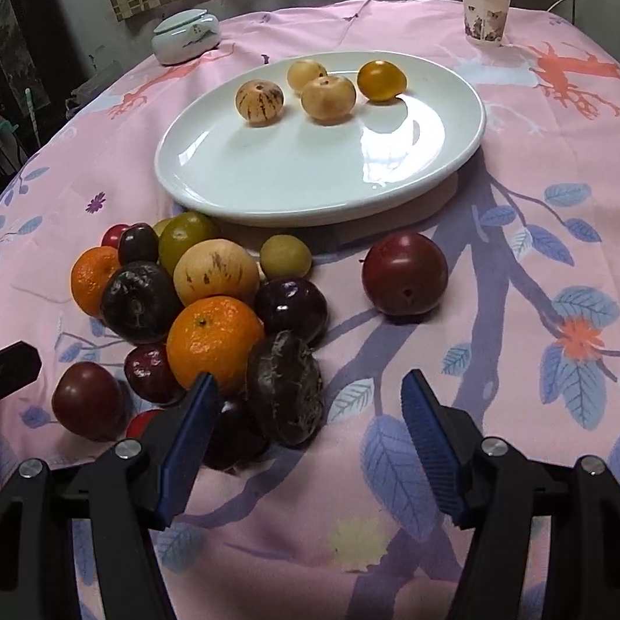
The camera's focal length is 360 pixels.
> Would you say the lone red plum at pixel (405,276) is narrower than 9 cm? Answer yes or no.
yes
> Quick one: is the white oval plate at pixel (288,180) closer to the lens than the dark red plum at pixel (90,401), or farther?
farther
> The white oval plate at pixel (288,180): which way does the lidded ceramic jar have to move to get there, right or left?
right
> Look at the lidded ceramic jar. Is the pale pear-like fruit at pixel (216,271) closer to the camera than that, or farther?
closer
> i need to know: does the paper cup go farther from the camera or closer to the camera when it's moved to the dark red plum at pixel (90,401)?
closer
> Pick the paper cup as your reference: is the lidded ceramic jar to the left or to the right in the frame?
left
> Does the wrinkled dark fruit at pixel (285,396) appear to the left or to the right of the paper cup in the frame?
left
